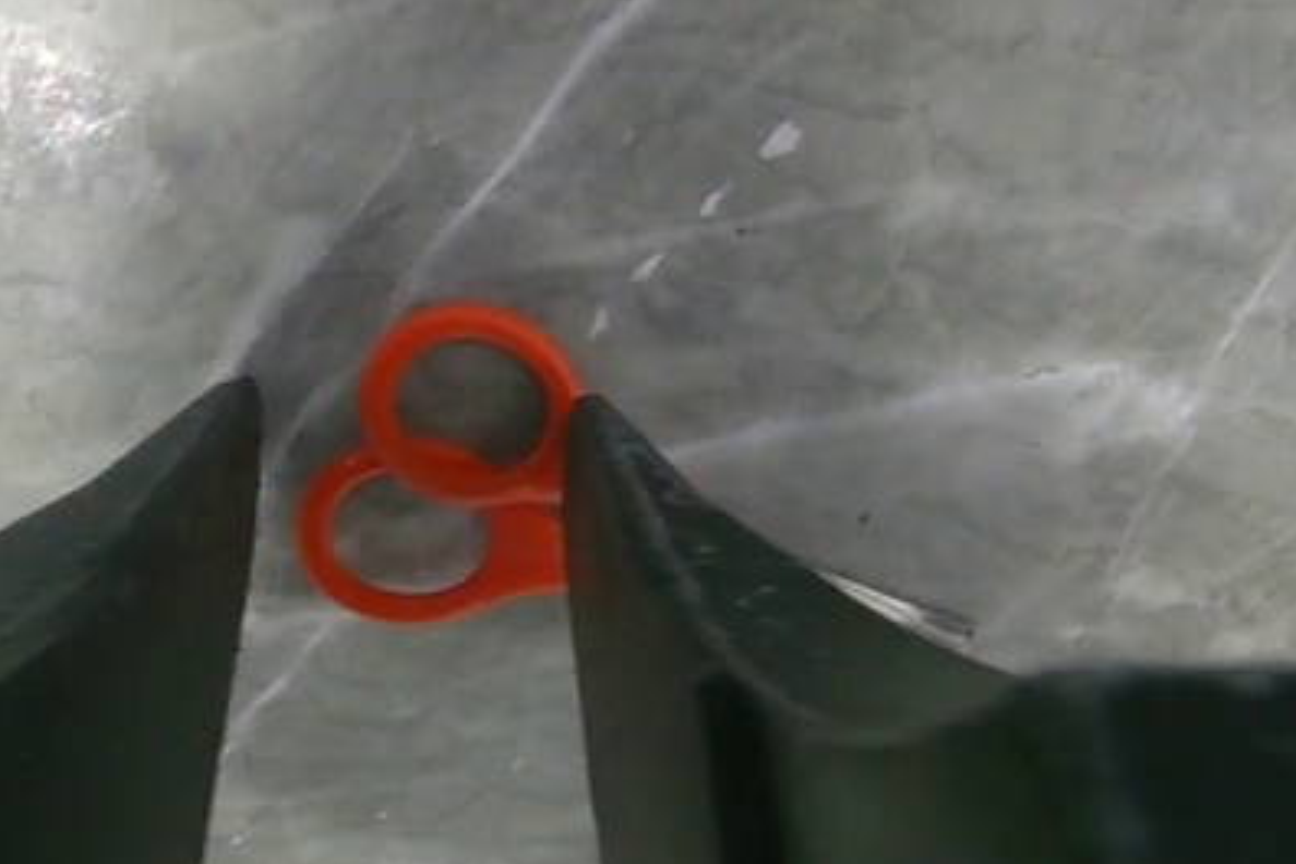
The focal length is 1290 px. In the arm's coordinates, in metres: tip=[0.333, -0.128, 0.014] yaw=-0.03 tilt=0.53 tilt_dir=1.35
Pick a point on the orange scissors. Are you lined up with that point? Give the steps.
Orange scissors: at (512, 492)
Going straight down, the gripper lands at: (408, 403)
Offset right in the image ≈ 0.013 m
Offset up in the image ≈ -0.013 m
Image right, in the arm's axes = (cos(yaw), sin(yaw)) = (cos(-0.03), sin(-0.03)) = (1.000, -0.030)
Image up, in the arm's axes = (-sin(yaw), cos(yaw)) = (0.030, 1.000)
Move = offset right · image right + offset up · image up = 0.013 · (1.000, -0.030) + (-0.013) · (0.030, 1.000) = (0.013, -0.013) m
Goal = tip + move = (0.333, -0.128) + (0.013, -0.013) = (0.346, -0.141) m
Distance to move = √(0.013² + (-0.013)²) = 0.018 m
Lined up (within 0.02 m)? 0.018 < 0.02, so yes
